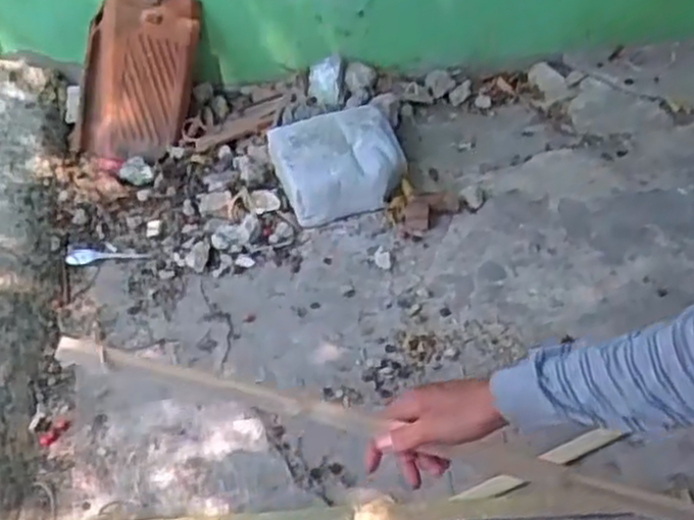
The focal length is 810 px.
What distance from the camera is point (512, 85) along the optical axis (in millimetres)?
1821

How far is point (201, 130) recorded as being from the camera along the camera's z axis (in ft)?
5.504

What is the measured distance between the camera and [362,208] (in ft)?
4.983

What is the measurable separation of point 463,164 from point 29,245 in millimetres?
831

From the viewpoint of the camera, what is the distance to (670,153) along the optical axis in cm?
161.7

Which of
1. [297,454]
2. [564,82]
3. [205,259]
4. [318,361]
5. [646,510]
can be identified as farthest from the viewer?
[564,82]

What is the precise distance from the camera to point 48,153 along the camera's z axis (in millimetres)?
1596

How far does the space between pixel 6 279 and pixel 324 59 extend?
82.2 centimetres

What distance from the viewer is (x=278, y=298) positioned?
138.4 centimetres

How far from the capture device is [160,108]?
160.7 centimetres

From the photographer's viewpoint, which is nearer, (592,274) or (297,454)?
(297,454)

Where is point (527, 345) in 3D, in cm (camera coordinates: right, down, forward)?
(28.0, 13.3, 127.9)

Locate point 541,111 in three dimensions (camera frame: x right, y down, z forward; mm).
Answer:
(415, -318, 1759)

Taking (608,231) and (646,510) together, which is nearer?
(646,510)

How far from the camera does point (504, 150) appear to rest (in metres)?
1.646

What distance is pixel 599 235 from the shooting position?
1448 mm

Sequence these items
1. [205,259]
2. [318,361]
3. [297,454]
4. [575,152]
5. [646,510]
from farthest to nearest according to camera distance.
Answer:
[575,152]
[205,259]
[318,361]
[297,454]
[646,510]

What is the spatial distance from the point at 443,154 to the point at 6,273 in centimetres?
85.5

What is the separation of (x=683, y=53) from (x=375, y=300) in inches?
38.81

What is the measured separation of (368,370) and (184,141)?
68.0 cm

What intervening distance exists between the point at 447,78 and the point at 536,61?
0.672 feet

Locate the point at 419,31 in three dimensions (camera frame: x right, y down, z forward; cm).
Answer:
(15.6, -49.1, 174.7)

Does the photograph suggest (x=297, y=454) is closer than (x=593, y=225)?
Yes
